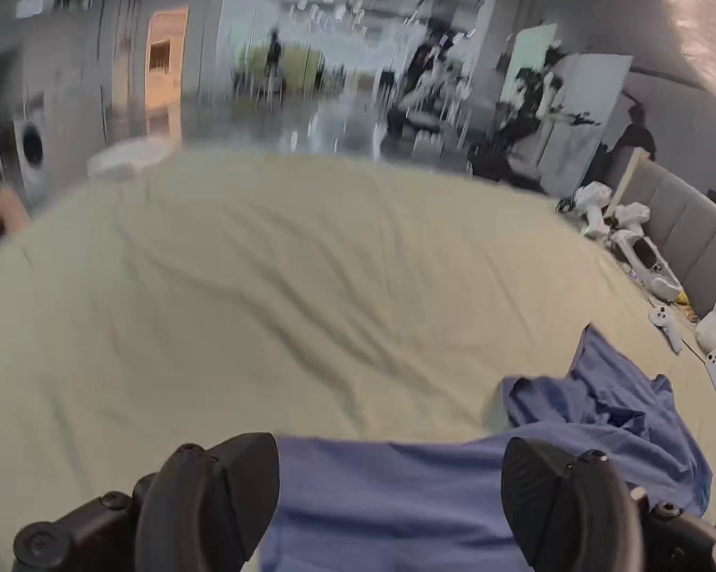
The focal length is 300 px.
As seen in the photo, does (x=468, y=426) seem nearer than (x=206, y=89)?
Yes

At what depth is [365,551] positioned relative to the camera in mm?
159

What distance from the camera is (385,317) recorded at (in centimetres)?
34.9

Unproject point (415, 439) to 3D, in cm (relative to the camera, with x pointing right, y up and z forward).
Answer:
(4.8, -13.4, 23.8)

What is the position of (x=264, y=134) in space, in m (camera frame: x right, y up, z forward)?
(-0.965, 1.528, 2.769)

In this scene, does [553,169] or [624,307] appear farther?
[553,169]

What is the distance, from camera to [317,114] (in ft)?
12.863

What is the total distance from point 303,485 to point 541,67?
306.9 centimetres

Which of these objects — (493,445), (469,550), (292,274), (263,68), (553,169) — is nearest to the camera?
(469,550)

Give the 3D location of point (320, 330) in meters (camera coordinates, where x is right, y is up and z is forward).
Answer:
(-0.040, -0.047, 0.317)

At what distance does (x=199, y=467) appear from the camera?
67 mm

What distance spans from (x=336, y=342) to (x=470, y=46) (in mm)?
6284

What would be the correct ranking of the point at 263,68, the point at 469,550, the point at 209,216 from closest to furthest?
the point at 469,550, the point at 209,216, the point at 263,68

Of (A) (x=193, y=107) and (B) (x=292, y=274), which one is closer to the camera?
(B) (x=292, y=274)

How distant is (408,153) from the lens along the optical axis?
2.849 meters

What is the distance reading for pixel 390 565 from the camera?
0.151 m

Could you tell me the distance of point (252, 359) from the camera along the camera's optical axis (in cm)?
27.4

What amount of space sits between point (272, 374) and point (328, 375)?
5.2 centimetres

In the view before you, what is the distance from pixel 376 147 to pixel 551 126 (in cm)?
204.9

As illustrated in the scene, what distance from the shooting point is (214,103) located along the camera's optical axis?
403.4 cm

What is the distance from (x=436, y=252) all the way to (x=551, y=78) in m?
2.503

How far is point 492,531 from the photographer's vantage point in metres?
0.167

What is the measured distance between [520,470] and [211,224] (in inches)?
19.17
